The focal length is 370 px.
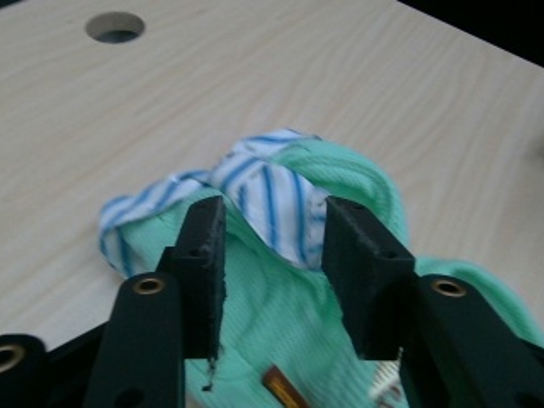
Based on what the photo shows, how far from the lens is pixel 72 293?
0.584 feet

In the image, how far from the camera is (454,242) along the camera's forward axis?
0.24 metres

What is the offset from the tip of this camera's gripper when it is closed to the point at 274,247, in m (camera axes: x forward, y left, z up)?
(0.043, 0.000, -0.011)

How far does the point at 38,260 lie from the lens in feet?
0.60

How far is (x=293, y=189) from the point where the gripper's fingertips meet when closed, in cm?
5.6

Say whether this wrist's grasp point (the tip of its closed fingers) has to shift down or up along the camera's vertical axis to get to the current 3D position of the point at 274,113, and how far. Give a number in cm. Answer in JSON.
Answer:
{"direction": "up", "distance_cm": 7.5}

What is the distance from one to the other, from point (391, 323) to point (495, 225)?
0.21 meters

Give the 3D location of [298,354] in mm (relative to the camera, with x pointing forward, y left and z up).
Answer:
(167, -11, -68)

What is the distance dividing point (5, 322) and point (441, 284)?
0.19 metres

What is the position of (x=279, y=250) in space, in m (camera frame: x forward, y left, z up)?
(0.156, -0.003, -0.020)

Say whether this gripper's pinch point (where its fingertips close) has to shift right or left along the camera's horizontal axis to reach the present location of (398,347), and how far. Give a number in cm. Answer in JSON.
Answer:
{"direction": "right", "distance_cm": 2.7}

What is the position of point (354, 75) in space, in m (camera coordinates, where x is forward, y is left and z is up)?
(0.316, -0.068, 0.108)

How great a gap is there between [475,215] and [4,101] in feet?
1.08

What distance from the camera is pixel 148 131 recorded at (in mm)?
247

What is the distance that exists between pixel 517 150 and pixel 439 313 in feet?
0.94

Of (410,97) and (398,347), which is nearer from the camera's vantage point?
(398,347)

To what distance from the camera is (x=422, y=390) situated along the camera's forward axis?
70mm

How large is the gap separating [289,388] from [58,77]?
0.26m

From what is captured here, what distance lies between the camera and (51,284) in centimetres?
17.9

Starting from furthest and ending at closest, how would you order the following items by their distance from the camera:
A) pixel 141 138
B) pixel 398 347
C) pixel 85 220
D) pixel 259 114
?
pixel 259 114, pixel 141 138, pixel 85 220, pixel 398 347

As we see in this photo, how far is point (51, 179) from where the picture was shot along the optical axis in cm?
21.4

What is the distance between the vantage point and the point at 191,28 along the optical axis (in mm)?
322

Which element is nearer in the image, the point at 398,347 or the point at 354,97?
the point at 398,347

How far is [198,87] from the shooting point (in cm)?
27.9

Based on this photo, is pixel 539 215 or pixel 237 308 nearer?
pixel 237 308

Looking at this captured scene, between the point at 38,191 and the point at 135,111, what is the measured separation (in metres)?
0.09

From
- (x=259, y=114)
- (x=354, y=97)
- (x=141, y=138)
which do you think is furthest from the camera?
(x=354, y=97)
